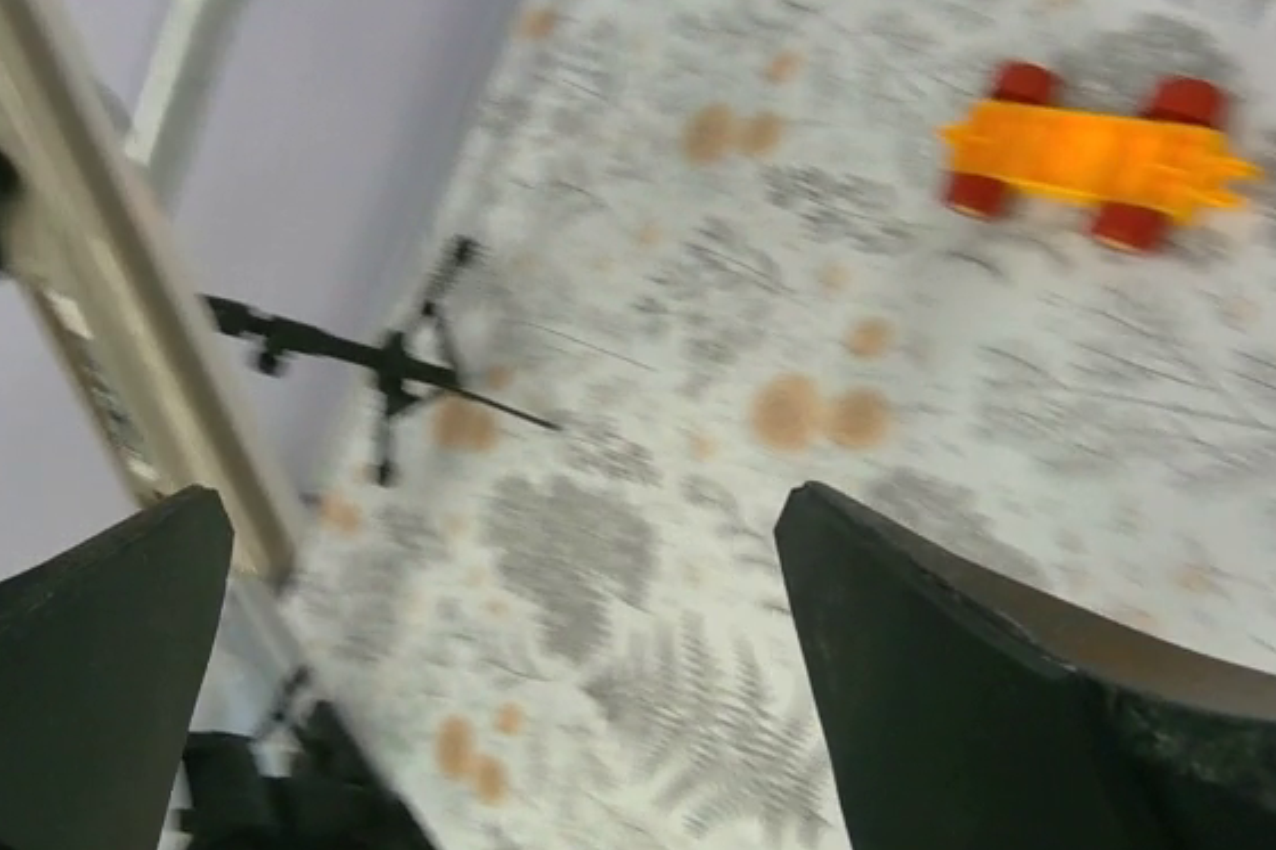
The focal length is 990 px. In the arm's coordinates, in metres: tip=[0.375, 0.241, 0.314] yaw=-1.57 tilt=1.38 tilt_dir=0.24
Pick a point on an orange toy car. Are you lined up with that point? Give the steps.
Orange toy car: pixel (1147, 167)
Going straight down, the gripper lands at: (1198, 660)
Error right in the image ≈ 0.031 m, after correcting for the viewing angle (in raw pixels, the point is left of the landing spot)
Error up in the image ≈ 0.172 m
Image right, in the arm's axes = (cos(yaw), sin(yaw)) = (cos(-1.57), sin(-1.57)) = (0.001, -1.000)
Image up, in the arm's axes = (-sin(yaw), cos(yaw)) = (1.000, 0.001)
Move = error right × image right + error up × image up = 0.031 × (0.001, -1.000) + 0.172 × (1.000, 0.001) = (0.172, -0.031) m
Goal = tip + move = (0.375, 0.241) + (0.172, -0.031) = (0.547, 0.210) m
Length of the move = √(0.172² + (-0.031)²) = 0.175 m
Lined up (within 0.02 m)? 0.175 ≥ 0.02, so no
